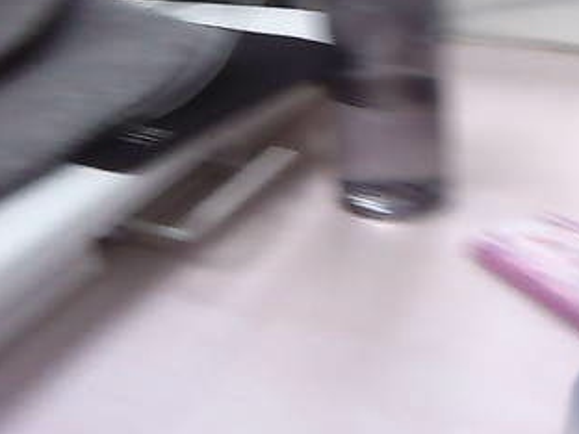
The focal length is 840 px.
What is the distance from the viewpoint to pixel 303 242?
479 millimetres

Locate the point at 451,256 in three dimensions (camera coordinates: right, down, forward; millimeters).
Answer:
(87, 22, 451)

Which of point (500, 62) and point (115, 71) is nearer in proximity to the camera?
point (115, 71)

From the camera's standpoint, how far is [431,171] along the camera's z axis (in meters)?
0.454

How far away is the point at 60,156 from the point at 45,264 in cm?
7.8

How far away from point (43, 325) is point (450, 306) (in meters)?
0.199

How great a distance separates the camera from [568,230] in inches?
17.63

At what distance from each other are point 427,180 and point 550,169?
124 millimetres

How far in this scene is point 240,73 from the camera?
543 millimetres

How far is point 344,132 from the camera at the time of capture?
1.519 ft

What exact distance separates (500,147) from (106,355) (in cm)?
30.8

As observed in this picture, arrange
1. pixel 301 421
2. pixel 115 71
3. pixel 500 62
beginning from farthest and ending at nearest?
pixel 500 62, pixel 115 71, pixel 301 421

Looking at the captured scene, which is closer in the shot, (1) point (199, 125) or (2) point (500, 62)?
(1) point (199, 125)

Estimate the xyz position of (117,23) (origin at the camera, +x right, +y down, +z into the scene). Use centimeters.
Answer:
(-11.0, -12.5, 54.4)

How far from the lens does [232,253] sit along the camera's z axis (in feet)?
1.548

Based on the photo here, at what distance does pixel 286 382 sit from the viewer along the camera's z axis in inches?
14.61

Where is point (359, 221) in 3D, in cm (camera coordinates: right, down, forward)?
(4.1, 0.3, 49.3)

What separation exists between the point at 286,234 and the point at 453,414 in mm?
174

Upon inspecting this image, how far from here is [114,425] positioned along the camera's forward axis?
0.357 metres

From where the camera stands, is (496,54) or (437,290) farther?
(496,54)

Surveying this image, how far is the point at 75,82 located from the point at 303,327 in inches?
8.16

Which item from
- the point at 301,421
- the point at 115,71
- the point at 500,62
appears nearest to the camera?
the point at 301,421

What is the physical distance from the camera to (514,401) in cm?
34.5
